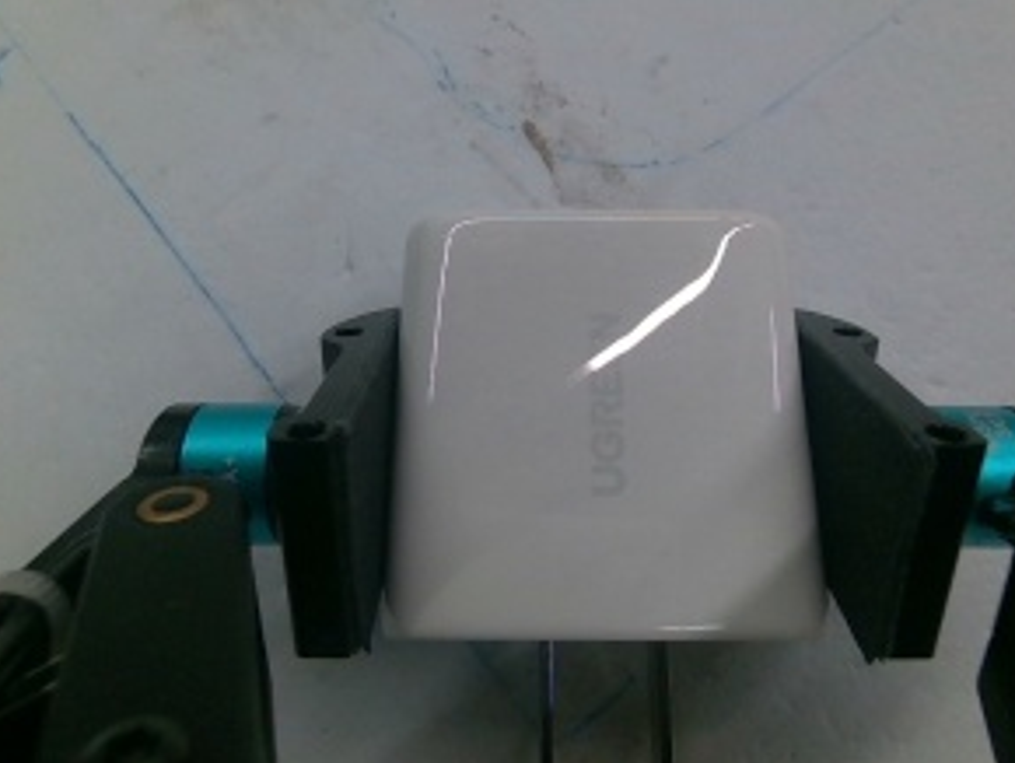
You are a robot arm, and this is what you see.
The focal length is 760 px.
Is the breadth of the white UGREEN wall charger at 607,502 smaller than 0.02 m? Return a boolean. false
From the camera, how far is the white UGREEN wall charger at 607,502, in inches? 3.2 in
